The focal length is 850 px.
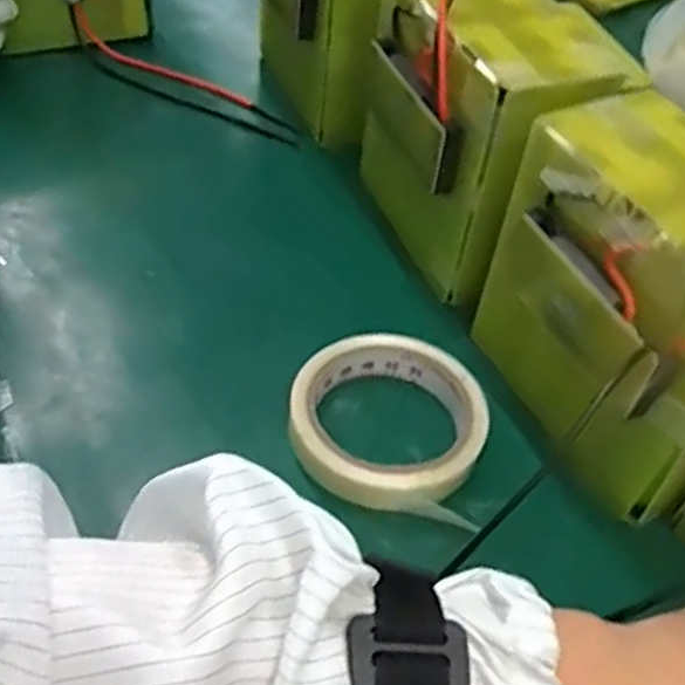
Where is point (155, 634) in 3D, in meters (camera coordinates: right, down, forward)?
(-0.046, 0.071, 0.202)

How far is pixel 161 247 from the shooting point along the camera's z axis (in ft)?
1.756

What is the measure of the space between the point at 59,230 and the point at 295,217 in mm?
154

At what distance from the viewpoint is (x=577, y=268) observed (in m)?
0.384

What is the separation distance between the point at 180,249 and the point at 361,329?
13.4 cm

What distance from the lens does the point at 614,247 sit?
1.192 feet

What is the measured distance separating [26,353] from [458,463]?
0.245 m

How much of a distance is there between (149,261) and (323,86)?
0.182m

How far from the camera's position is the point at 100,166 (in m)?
0.627

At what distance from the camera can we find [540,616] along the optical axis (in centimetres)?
25.9

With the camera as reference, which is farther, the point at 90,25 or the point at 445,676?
the point at 90,25

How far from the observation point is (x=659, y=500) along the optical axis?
1.313 ft

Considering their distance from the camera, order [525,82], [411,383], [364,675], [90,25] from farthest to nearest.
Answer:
1. [90,25]
2. [411,383]
3. [525,82]
4. [364,675]

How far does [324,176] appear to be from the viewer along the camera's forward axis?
23.62 inches

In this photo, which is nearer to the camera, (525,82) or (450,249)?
(525,82)

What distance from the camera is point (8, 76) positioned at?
650 mm

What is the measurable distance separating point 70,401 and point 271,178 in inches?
9.38

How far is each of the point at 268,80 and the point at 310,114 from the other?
0.092m

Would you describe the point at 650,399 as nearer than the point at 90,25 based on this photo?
Yes

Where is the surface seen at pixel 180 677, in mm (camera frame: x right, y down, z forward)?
(-39, 81, 198)

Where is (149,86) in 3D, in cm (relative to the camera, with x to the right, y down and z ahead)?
(-15.8, -20.8, 69.4)

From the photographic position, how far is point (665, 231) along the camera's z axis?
1.132ft

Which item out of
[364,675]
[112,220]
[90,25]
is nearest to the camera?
[364,675]
